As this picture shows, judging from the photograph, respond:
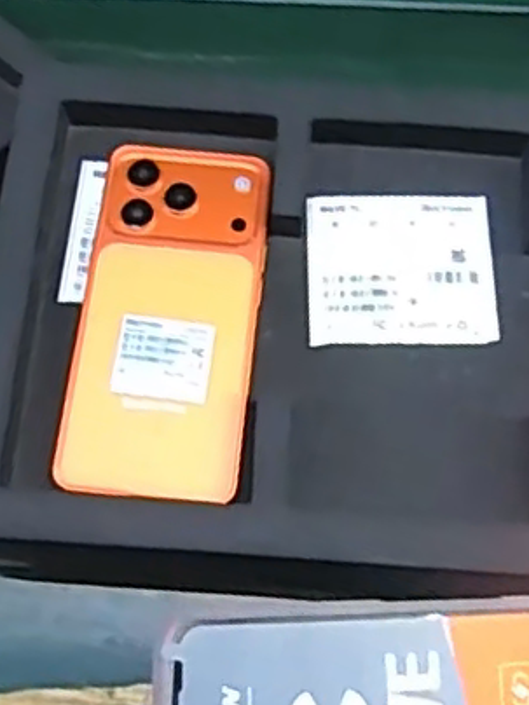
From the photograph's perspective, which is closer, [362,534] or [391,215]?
[362,534]

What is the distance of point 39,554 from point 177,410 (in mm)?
80

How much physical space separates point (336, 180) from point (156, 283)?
0.100m

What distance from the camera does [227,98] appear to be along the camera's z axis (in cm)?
46.2

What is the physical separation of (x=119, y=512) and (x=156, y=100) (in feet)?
0.637

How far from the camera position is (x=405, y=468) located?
403 millimetres

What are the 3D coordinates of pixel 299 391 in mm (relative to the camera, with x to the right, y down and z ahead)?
(14, 16, 416)

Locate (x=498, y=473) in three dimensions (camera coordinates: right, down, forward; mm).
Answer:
(94, 49, 403)

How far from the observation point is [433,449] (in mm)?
408

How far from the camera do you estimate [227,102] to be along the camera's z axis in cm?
46.2

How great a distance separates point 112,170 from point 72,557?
0.176 meters

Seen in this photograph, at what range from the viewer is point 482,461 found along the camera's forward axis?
0.406 metres

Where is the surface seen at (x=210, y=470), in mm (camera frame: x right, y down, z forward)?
(-22, 48, 406)

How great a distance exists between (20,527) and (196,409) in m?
0.086

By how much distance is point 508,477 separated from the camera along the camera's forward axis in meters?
0.403

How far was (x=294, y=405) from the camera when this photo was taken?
0.410 metres

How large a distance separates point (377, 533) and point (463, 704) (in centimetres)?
11.2

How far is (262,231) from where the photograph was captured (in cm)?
44.4

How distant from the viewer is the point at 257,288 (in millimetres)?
437
